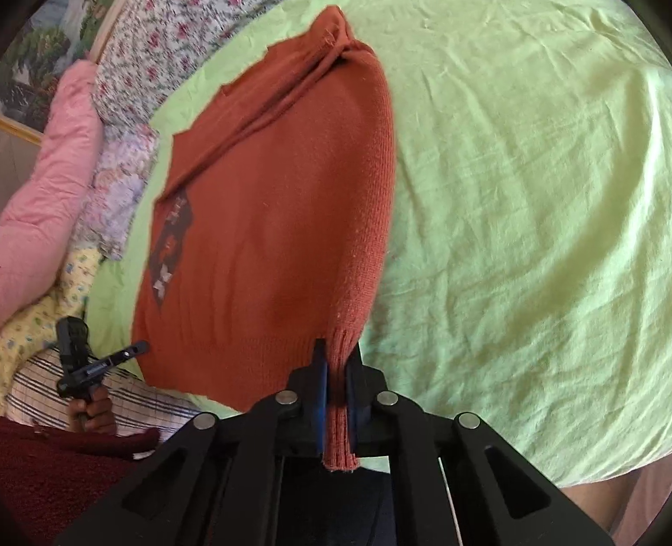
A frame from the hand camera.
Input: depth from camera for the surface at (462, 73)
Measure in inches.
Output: 5.5 in.
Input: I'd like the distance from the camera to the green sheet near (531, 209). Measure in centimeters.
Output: 9.2 cm.
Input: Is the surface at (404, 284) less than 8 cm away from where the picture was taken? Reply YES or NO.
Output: NO.
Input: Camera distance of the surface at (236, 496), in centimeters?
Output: 3.9 cm.
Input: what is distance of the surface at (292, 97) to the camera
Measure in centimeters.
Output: 24.4 cm.
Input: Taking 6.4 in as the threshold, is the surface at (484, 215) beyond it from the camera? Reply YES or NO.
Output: NO.
